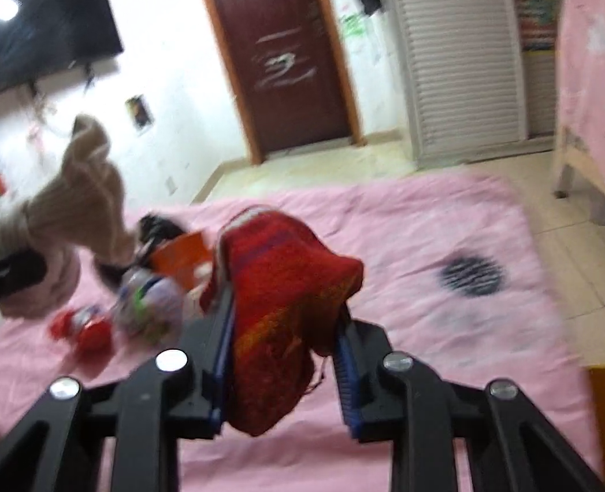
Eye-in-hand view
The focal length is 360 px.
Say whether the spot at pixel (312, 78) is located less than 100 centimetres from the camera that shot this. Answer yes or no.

No

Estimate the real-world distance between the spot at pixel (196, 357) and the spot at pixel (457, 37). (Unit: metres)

Approx. 2.099 metres

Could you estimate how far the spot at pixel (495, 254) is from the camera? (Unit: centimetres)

Approx. 26.7 centimetres

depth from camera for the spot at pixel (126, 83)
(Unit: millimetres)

Approx. 1652 millimetres

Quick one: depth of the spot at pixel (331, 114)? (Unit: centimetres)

Approx. 259.2 centimetres

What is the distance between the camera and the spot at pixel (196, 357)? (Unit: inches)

Approx. 3.5 inches

